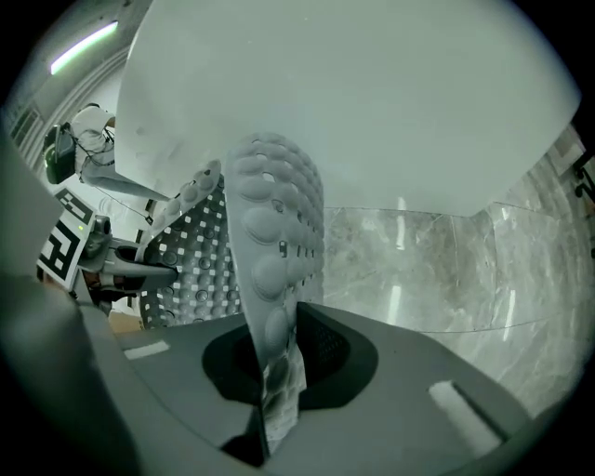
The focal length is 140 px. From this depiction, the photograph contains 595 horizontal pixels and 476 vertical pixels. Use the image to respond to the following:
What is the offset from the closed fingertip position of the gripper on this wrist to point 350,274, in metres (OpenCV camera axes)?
(0.158, 0.057, 0.257)

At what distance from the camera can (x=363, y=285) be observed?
34.3 cm

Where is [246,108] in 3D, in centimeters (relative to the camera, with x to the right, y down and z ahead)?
(-8.6, -22.3, 19.0)

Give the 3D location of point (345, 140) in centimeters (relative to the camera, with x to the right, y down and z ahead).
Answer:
(8.7, -16.5, 21.2)

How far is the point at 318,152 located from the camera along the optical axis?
0.253 meters

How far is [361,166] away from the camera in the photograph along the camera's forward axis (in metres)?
0.258

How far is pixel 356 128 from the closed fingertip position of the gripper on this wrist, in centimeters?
25.8

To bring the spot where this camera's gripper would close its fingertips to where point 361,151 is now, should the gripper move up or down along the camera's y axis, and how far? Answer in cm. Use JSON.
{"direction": "up", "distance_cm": 20.7}

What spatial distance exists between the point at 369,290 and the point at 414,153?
1.074 ft

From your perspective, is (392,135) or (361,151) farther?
(361,151)

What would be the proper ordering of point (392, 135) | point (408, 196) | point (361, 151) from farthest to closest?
1. point (408, 196)
2. point (361, 151)
3. point (392, 135)

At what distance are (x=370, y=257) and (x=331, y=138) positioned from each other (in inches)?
11.96

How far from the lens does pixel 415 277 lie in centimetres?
28.8

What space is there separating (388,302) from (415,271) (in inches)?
4.17

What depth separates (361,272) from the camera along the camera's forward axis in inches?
13.89

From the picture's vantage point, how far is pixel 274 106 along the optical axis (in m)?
0.181

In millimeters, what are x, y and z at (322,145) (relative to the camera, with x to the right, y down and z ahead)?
(49, -167, 234)

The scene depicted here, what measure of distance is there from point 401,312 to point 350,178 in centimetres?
36.0

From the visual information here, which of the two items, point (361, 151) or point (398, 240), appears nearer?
point (361, 151)

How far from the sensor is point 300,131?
0.710 ft

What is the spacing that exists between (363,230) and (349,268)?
0.115 m

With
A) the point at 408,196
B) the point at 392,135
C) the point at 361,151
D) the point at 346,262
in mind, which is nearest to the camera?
the point at 392,135

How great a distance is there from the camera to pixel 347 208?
1.341 feet

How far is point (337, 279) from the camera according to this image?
376 millimetres

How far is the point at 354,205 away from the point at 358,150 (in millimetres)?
192

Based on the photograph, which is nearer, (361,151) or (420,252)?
(361,151)
